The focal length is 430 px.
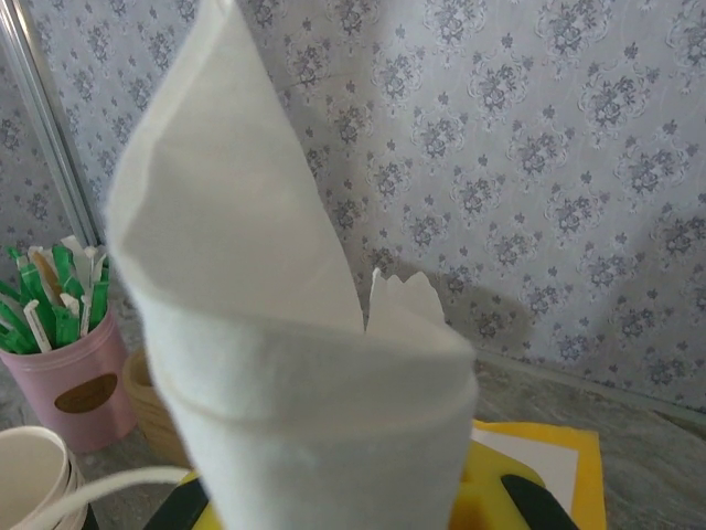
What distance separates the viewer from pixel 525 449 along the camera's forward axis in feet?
1.440

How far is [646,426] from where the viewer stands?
0.535 metres

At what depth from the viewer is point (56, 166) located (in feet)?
2.523

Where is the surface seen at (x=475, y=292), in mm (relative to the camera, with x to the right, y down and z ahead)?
(173, 38, 615)

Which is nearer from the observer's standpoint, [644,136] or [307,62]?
[644,136]

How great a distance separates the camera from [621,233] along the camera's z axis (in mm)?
501

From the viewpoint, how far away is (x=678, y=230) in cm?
47.6

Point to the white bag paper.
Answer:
(299,366)

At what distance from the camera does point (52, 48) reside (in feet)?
2.211

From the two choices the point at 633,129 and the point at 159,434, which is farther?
the point at 633,129

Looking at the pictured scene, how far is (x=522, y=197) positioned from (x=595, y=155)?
0.292 feet

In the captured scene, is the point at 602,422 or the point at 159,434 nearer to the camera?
the point at 159,434

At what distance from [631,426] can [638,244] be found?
0.753 feet

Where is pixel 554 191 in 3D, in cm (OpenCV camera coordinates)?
(23.5, -8.7, 50.5)

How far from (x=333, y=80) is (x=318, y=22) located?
0.065 m

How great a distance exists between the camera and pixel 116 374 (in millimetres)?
466

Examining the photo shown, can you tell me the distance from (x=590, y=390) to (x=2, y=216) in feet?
3.164

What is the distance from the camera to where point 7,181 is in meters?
0.708
